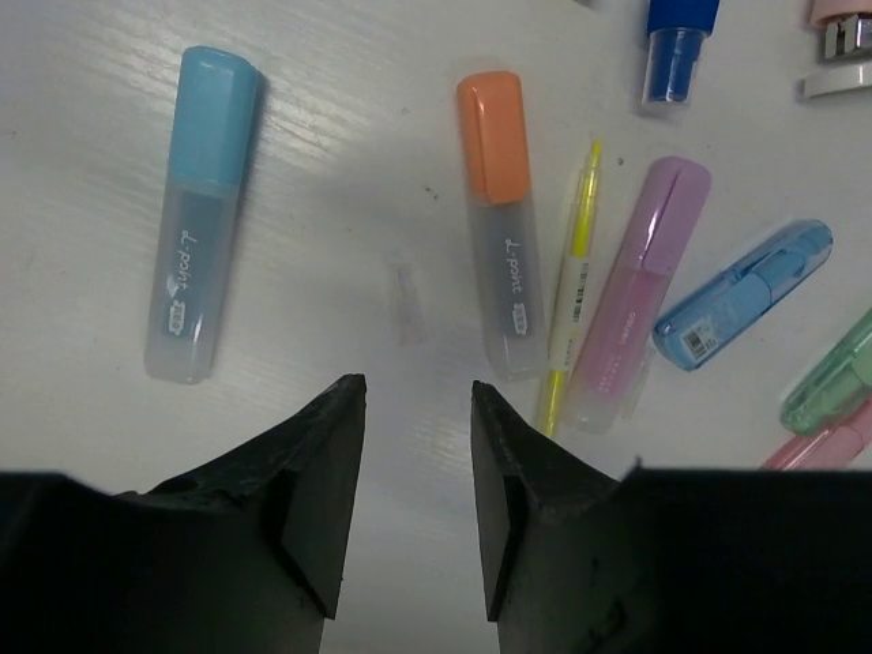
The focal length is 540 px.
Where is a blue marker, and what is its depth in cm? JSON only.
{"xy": [202, 210], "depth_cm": 18.2}
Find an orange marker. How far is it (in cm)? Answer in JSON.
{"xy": [500, 220], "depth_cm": 19.8}
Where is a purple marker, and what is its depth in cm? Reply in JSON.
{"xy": [641, 286], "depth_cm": 21.3}
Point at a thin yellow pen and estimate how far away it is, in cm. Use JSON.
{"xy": [572, 273], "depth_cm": 21.6}
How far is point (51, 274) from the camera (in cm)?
19.4
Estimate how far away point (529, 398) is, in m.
0.235
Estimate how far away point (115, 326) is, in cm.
20.2
